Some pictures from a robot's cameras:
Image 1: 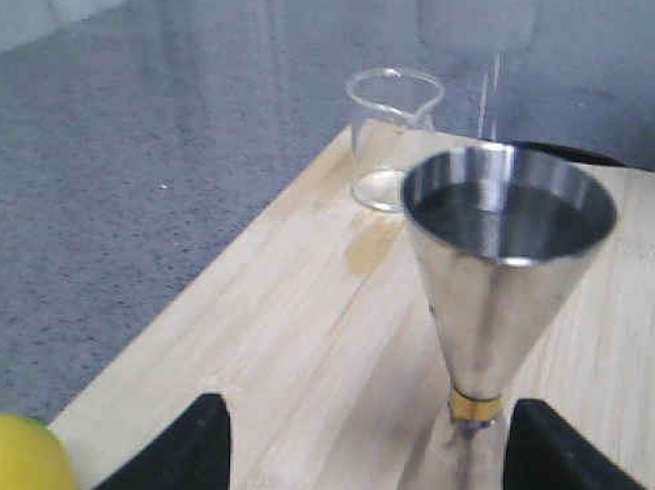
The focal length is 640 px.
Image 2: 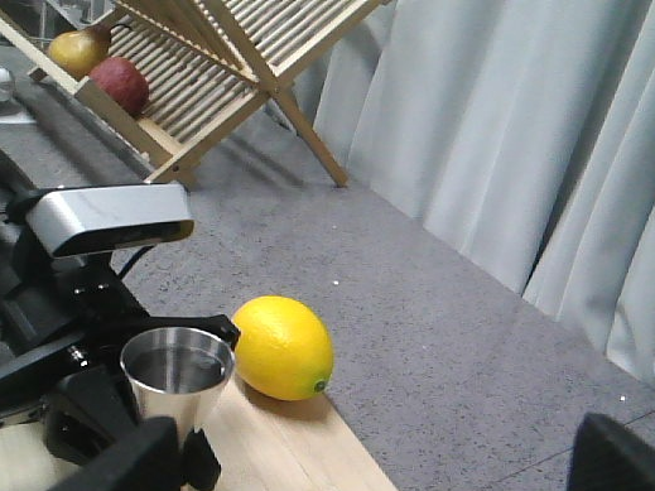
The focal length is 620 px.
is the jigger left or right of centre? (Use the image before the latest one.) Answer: Right
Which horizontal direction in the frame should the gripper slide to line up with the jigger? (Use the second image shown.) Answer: Left
